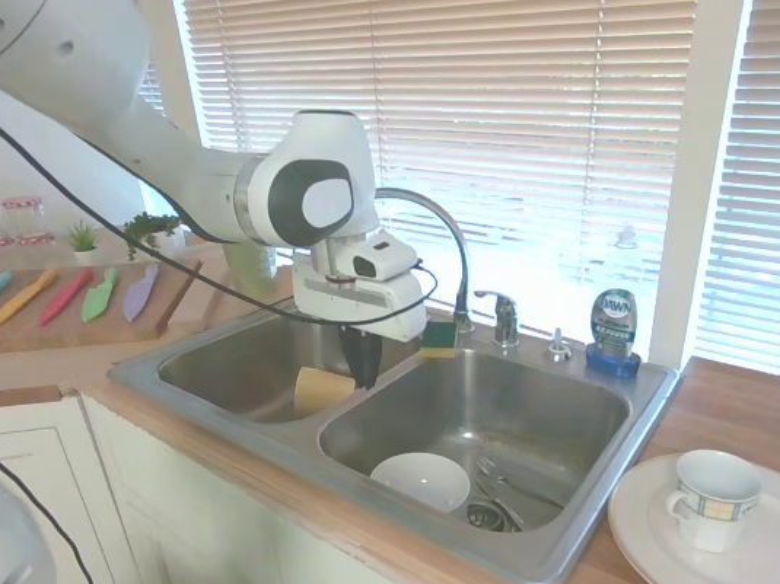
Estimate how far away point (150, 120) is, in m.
0.522
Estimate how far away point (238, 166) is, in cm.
57.2
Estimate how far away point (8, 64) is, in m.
0.354
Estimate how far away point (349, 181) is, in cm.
59.3
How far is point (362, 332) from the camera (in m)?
0.727
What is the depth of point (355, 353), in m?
0.761
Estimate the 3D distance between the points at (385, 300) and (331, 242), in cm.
8.9
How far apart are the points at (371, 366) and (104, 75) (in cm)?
44.5
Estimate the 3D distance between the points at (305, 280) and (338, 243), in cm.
12.0
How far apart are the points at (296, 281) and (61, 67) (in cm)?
41.0
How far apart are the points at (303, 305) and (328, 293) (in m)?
0.061
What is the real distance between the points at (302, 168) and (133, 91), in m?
0.172
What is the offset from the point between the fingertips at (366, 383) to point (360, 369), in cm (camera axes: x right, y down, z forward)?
-0.7, -2.0, -0.5
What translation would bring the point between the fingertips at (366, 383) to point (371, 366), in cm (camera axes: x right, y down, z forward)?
1.0, -2.5, -3.6
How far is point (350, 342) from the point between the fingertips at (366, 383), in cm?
6.7
